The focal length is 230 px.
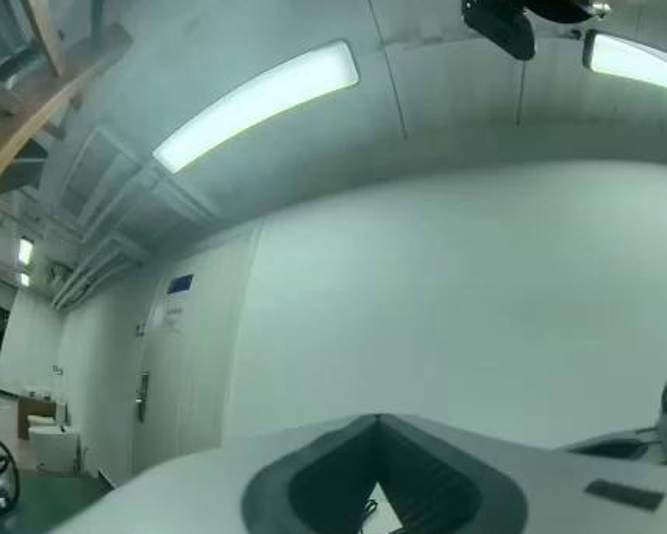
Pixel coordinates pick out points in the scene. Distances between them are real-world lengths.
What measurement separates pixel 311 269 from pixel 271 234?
39.4cm

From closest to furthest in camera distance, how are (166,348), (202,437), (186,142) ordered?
(202,437)
(186,142)
(166,348)

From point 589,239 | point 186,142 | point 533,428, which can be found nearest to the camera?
point 533,428

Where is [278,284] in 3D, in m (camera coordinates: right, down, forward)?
(-0.259, 0.082, 1.119)

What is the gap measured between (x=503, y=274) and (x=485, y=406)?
1.530ft

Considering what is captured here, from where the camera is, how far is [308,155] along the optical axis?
148.3 centimetres

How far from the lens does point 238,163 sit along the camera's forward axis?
154.2 centimetres

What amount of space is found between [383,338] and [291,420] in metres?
0.476

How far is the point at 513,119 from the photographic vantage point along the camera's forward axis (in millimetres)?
1042

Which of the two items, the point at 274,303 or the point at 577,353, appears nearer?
the point at 577,353

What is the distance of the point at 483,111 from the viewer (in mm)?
1065

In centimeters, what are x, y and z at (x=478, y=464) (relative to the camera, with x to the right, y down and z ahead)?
(4.2, 6.0, 4.7)

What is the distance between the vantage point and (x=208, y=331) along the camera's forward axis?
3.901ft

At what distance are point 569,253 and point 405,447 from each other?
1.014m

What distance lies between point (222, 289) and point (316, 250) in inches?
23.46

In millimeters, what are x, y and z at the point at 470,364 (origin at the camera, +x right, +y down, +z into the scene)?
(429, 304, 618)

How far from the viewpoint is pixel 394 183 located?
1.130 meters

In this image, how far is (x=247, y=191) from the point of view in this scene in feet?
5.544

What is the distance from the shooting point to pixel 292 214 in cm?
132.5

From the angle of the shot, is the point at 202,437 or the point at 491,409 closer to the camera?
the point at 491,409

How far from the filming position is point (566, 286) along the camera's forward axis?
1.905ft

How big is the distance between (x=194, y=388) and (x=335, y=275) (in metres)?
0.930

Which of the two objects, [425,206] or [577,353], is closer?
[577,353]
